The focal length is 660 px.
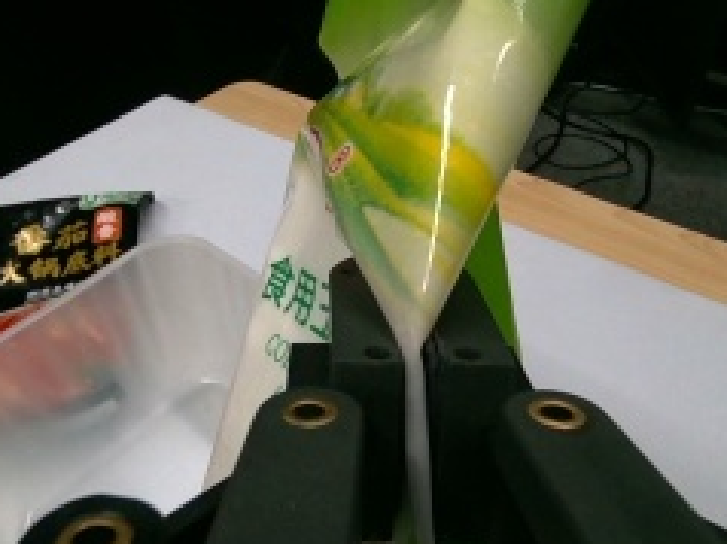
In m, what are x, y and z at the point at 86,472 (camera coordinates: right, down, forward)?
(-0.134, 0.097, 0.312)

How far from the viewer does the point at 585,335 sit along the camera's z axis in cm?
36.4

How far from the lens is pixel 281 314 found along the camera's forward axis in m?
0.129

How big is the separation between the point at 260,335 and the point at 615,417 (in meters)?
0.245

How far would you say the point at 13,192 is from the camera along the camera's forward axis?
508 millimetres

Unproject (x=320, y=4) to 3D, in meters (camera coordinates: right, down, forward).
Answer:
(-0.100, -0.614, 1.524)

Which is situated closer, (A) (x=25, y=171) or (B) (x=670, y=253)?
(B) (x=670, y=253)

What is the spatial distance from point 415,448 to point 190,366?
0.903 ft

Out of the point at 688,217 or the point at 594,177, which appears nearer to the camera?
the point at 688,217

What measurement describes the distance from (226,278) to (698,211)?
1468mm

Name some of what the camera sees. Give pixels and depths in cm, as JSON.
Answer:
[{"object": "pouch", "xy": [424, 150], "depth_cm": 9.1}, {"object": "tray", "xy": [104, 363], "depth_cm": 30.5}]

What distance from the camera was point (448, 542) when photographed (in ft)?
0.272

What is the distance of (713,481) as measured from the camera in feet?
0.970

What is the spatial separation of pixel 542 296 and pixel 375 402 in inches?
12.78

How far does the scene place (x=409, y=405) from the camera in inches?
3.35

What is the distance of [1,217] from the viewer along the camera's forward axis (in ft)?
1.397

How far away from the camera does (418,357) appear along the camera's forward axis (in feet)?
0.285

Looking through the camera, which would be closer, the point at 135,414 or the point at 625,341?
the point at 135,414
